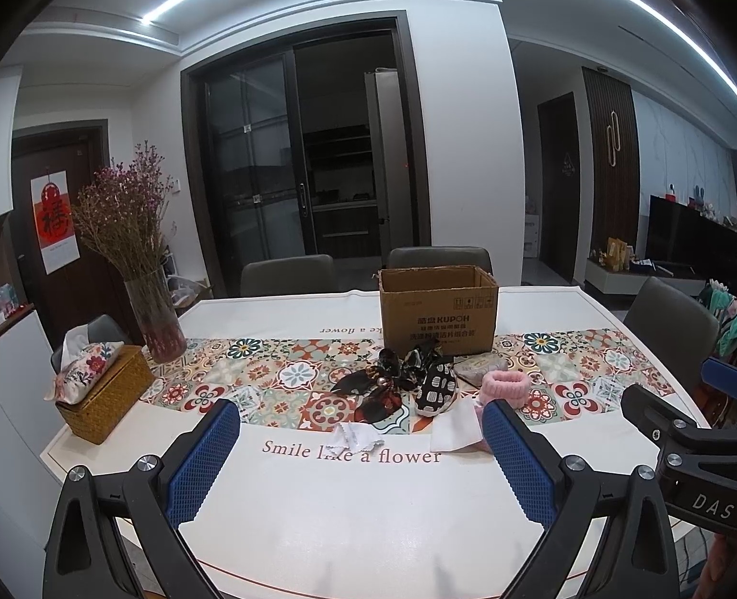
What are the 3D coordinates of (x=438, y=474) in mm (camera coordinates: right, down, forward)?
(97, 236, 344)

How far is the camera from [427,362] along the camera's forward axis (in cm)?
52.8

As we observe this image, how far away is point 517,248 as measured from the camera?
163.3 centimetres

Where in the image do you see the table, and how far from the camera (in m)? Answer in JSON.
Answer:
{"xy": [364, 509], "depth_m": 0.304}

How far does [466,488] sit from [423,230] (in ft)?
4.989

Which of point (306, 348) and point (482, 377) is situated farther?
point (306, 348)

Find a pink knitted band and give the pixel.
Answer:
[504, 387]

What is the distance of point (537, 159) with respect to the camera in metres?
3.108

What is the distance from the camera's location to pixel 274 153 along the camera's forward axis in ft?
5.457

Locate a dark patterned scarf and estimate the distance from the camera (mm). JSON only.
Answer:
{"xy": [379, 389], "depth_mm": 493}

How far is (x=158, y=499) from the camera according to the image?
0.159 feet

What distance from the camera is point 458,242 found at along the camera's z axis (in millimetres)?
1674

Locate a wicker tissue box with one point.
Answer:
(103,389)

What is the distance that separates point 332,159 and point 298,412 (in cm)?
372.1

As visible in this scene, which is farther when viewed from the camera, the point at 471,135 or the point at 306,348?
the point at 471,135

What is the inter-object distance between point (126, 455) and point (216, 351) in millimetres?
376

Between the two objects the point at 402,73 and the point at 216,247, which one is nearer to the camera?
the point at 402,73

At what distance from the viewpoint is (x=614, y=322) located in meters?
0.627

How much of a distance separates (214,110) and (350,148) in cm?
215.5

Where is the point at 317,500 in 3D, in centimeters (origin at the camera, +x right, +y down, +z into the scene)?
(-6.6, 26.3, 31.8)

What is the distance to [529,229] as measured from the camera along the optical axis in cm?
339.4

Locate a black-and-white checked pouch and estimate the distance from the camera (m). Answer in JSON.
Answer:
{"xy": [437, 389], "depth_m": 0.441}

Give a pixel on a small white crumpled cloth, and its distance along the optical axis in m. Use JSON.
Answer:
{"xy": [357, 435], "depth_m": 0.414}
